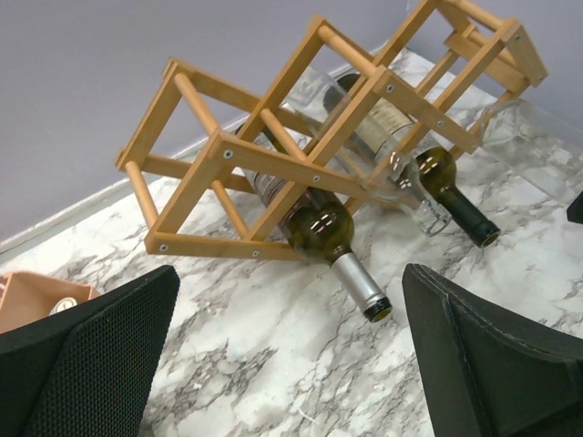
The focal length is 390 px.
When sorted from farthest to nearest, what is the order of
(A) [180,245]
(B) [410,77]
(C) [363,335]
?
(B) [410,77]
(C) [363,335]
(A) [180,245]

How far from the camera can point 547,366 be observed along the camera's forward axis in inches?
2.42

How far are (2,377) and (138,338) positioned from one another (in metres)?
0.051

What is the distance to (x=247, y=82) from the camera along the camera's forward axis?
0.652 m

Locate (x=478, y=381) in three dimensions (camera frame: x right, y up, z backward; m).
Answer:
(0.042, -0.037, -0.086)

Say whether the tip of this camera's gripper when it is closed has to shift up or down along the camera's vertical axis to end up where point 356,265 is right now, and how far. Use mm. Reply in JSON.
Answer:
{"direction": "down", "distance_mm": 26}

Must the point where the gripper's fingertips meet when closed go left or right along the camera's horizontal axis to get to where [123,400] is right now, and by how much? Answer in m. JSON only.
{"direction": "left", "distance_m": 0.044}

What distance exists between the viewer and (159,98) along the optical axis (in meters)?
0.368

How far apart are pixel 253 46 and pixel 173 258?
34.5cm

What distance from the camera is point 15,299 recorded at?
0.419m

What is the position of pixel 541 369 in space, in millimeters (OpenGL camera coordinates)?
(42, -25, -63)

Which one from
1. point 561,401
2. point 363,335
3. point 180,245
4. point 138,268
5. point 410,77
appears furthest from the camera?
point 410,77

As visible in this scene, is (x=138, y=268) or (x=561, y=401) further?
(x=138, y=268)

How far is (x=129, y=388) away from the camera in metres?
0.109

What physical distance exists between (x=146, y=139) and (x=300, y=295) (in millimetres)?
243

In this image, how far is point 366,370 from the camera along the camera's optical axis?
1.370ft

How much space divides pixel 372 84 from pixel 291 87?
0.396 ft

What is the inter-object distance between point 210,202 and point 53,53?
254 mm

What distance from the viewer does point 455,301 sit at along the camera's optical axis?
0.102 m

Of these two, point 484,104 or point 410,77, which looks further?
point 410,77

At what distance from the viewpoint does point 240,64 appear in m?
0.621

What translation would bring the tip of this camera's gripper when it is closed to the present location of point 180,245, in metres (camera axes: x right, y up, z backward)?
(-0.096, -0.003, -0.201)

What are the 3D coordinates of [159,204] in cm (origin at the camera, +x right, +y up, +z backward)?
(-19.0, 2.0, -57.8)

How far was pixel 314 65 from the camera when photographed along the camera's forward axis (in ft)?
2.372

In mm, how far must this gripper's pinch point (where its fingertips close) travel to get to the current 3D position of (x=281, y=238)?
327

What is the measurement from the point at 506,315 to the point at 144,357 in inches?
3.97
